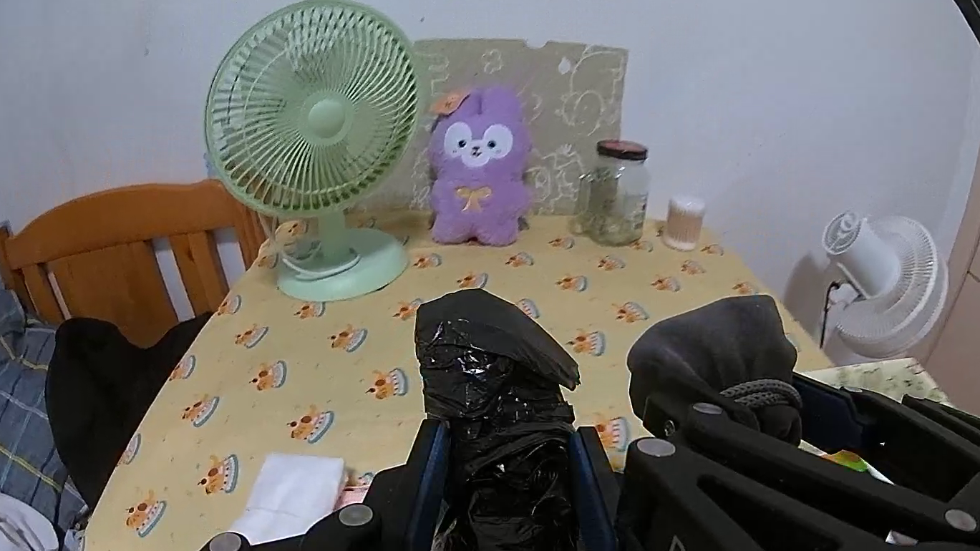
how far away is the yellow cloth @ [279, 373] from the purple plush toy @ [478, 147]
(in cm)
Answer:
36.9 cm
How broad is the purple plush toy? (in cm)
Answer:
12.4 cm
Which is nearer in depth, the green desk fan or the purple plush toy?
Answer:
the green desk fan
